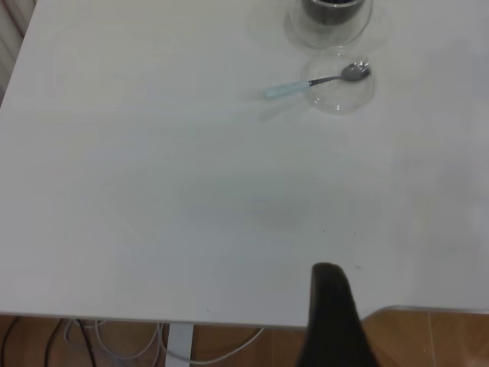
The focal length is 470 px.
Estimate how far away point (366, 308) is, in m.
0.46
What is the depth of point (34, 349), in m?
1.35
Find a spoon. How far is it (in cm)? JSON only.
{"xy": [355, 72], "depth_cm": 57.0}
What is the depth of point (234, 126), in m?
0.54
